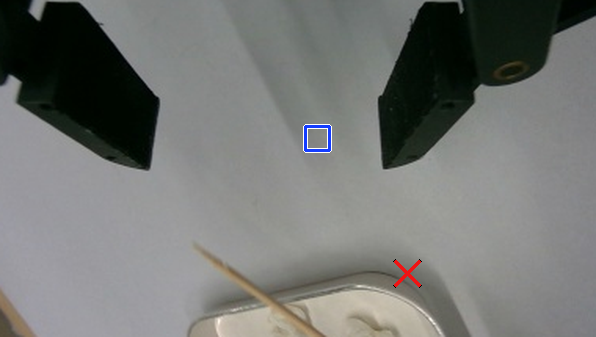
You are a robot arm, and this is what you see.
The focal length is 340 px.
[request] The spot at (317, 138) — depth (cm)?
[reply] 14.4 cm
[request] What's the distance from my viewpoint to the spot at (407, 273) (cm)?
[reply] 15.3 cm
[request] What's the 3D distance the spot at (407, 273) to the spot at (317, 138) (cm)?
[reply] 7.3 cm
